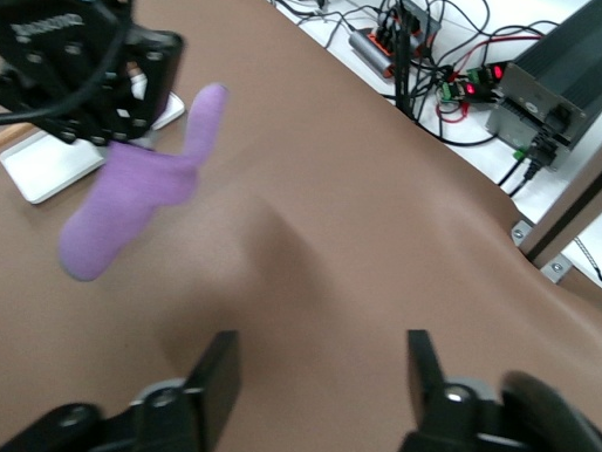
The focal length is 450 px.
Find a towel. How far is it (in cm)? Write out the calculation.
Location: (132, 203)
Opposite edges: (58, 250), (224, 106)
Size in the image = √((224 − 58)² + (250 − 106)²) = 220 px
Real size ≈ 16.3 cm
Depth = focal length × real size / size in the image = 450 × 16.3 / 220 = 33.3 cm
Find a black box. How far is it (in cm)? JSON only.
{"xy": [589, 49], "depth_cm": 58.7}
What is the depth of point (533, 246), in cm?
51.7
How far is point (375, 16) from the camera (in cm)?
78.8
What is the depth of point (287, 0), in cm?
80.9
